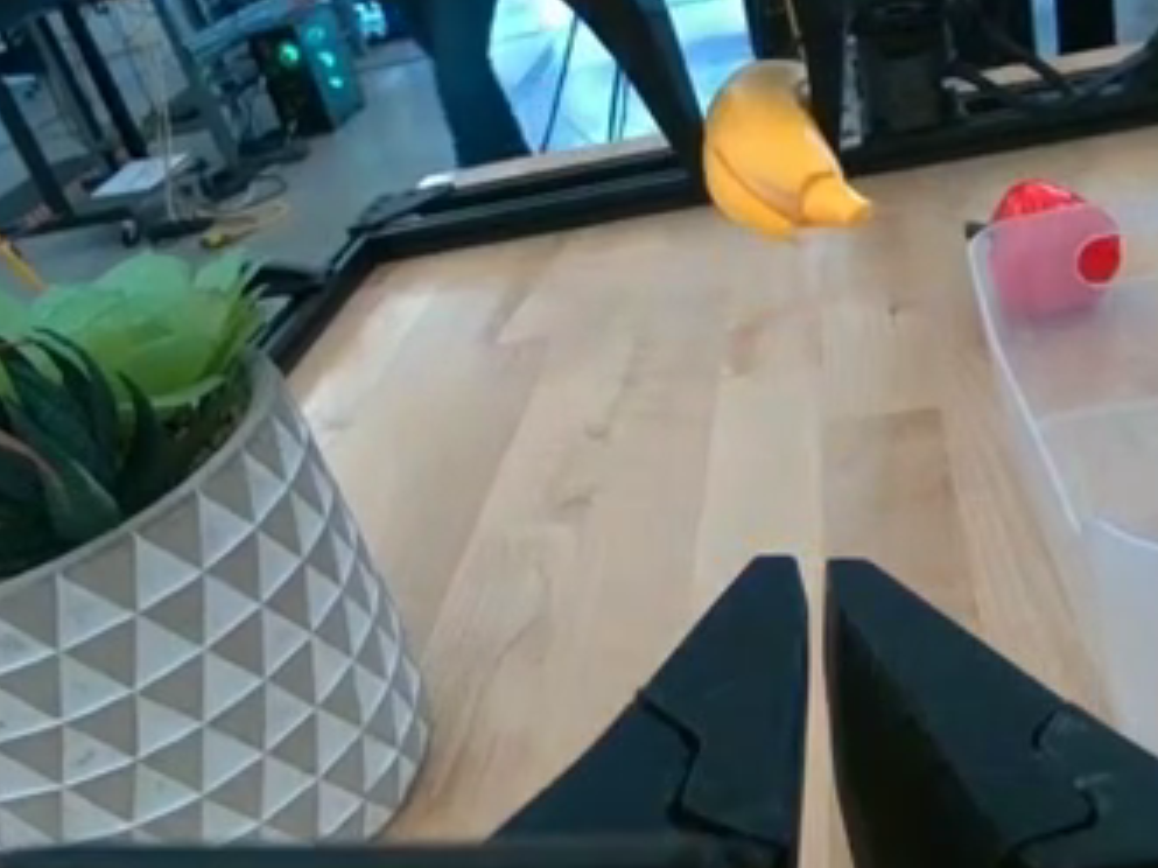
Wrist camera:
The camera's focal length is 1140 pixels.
**Which way do you tap the yellow banana, right or left in this view, to open the gap between it and the potted plant?**
right

**In a Cartesian frame with y pointing up over the image, would subtracting the y of the yellow banana from the y of the potted plant give a negative or positive number?**
negative

**After a horizontal flip of the picture, would the yellow banana sit further to the left or right than the potted plant?**
left

